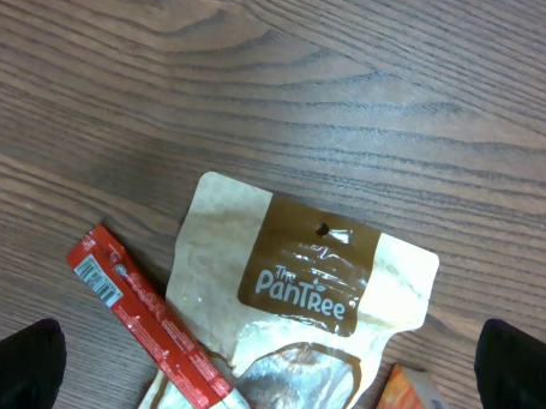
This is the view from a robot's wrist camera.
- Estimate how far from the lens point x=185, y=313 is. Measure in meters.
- The camera is 0.229 m from point x=185, y=313.
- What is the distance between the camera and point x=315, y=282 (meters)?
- 0.222 m.
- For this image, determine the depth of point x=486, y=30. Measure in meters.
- It's 0.224 m away.
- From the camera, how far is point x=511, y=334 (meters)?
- Its depth is about 0.083 m.
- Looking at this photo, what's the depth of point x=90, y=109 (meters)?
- Approximately 0.222 m.
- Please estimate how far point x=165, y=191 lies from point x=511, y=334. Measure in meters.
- Around 0.192 m.
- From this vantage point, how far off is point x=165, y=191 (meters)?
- Estimated at 0.232 m.
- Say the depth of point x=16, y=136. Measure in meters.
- Approximately 0.223 m.
